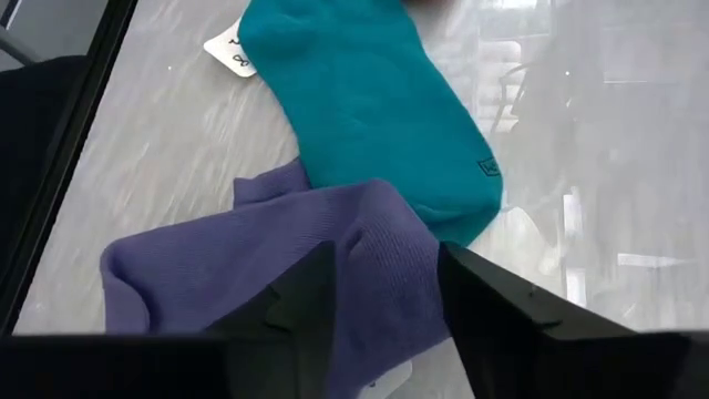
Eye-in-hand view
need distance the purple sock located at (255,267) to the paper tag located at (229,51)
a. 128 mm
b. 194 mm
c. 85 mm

a.

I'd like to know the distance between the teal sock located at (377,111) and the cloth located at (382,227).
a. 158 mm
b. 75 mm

b.

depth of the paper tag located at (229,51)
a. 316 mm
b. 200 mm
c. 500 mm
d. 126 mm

b.

